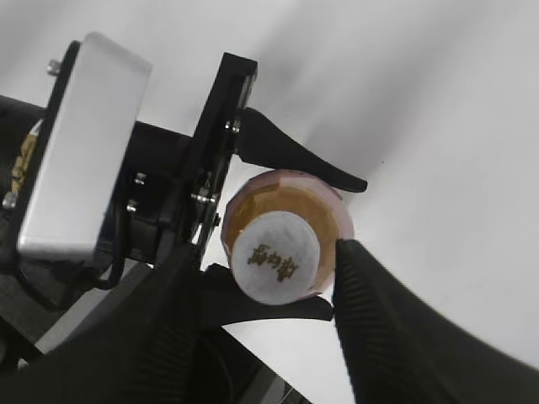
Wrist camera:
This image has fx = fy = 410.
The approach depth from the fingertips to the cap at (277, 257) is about 15 mm.
